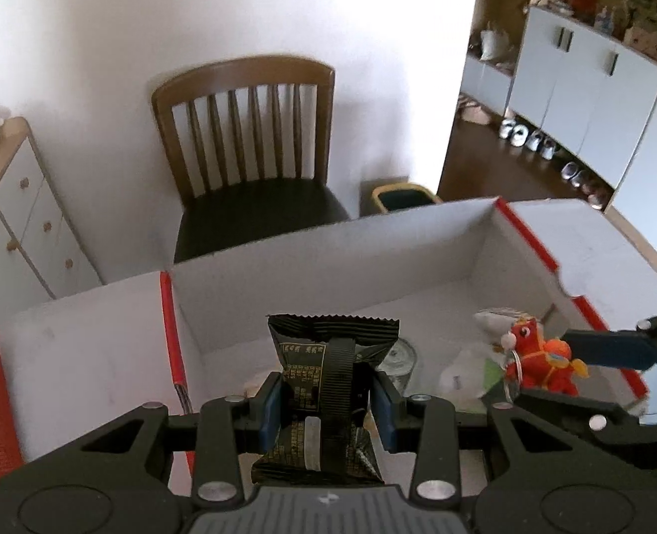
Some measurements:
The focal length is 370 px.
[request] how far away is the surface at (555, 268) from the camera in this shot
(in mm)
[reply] 245 mm
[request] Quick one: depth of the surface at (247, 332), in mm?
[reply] 302 mm
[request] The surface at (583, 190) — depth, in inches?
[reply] 73.7 in
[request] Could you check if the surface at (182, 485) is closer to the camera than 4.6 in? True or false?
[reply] False
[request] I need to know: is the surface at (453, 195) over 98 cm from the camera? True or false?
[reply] True
